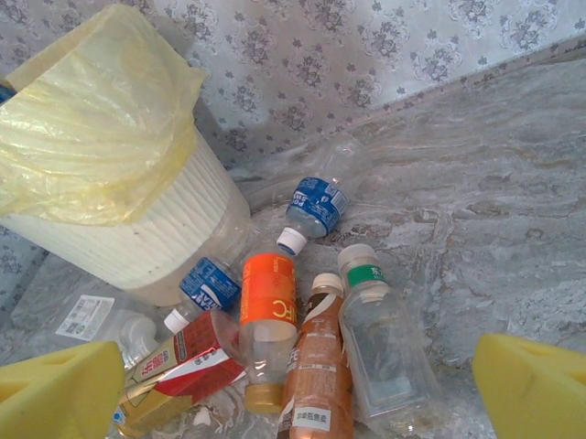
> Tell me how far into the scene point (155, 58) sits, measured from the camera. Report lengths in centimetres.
35.3 centimetres.
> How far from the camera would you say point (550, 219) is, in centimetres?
33.3 centimetres.
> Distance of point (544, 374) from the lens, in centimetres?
6.9 centimetres.
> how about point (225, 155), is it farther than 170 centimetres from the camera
No.
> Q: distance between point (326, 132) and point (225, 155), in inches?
7.8 inches.
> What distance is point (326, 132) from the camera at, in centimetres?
59.8 centimetres.
